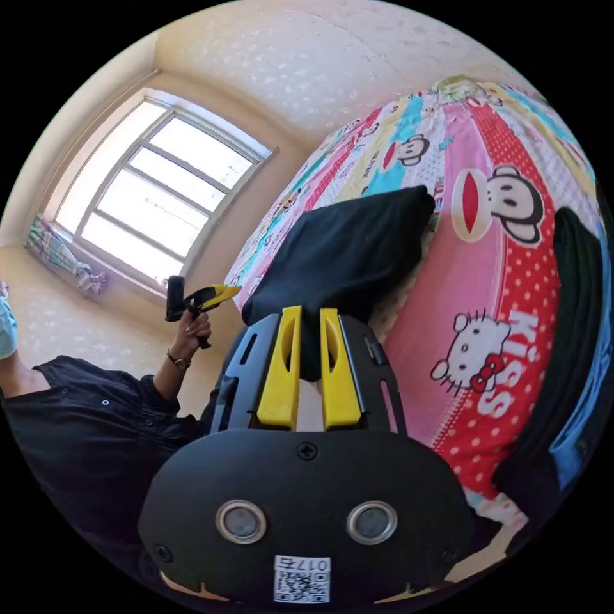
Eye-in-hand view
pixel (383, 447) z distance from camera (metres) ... 0.043
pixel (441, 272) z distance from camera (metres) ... 0.184
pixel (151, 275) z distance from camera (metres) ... 1.292
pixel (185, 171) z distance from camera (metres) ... 1.193
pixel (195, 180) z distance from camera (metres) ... 1.274
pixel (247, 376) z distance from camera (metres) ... 0.074
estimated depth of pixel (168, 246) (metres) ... 1.338
